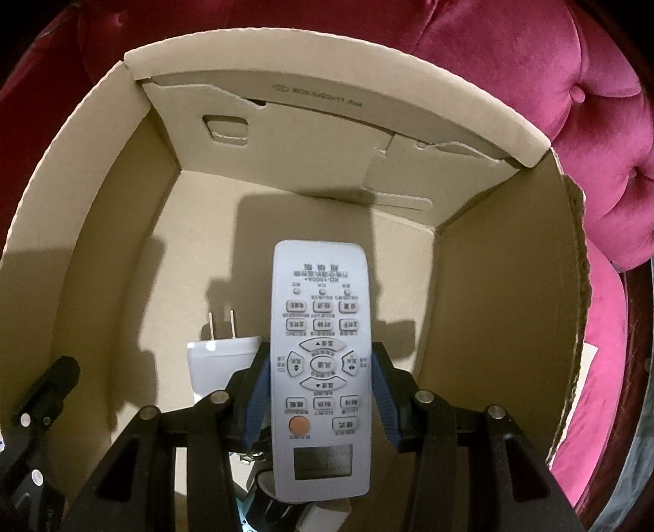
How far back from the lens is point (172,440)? 6.0cm.
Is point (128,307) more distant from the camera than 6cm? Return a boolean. True
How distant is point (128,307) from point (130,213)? 6.6cm.
